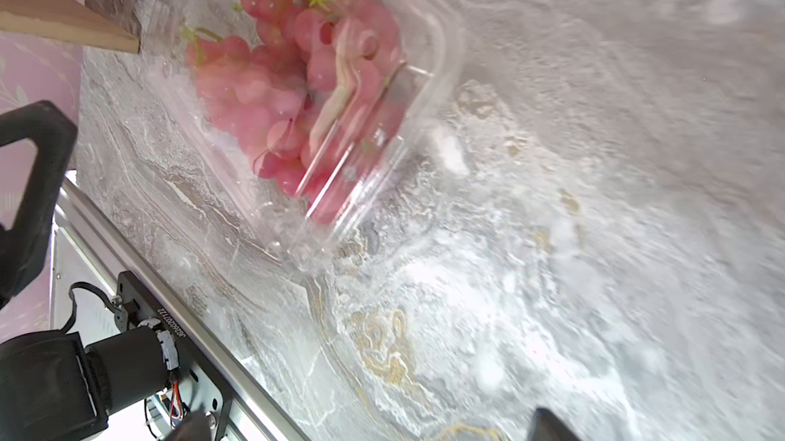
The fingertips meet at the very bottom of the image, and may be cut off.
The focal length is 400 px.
Tell me whether the jaws would still fall short of the container @ (x=301, y=118) once pushed 4.2 inches along their axis. Return JSON.
Answer:
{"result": true}
